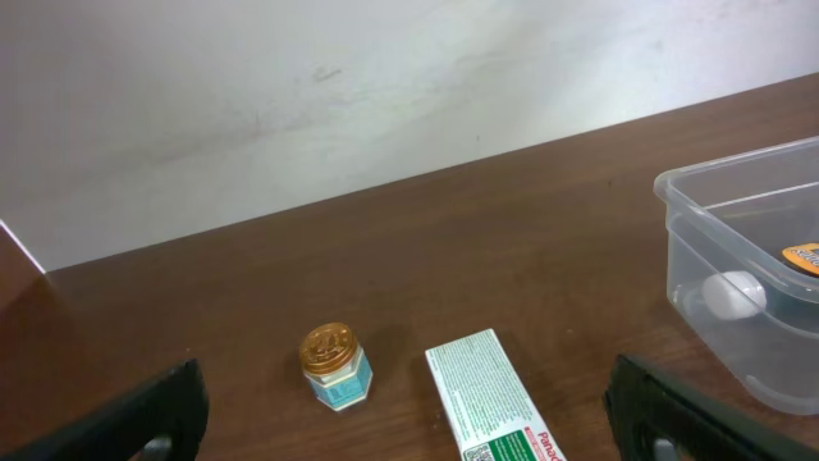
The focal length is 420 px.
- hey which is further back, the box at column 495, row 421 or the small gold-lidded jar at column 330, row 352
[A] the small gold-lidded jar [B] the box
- A
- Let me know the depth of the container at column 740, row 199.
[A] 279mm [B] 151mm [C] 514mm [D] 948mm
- A
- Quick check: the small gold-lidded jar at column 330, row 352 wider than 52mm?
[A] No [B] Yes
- A
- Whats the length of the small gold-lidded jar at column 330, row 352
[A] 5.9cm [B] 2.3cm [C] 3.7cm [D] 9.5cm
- A
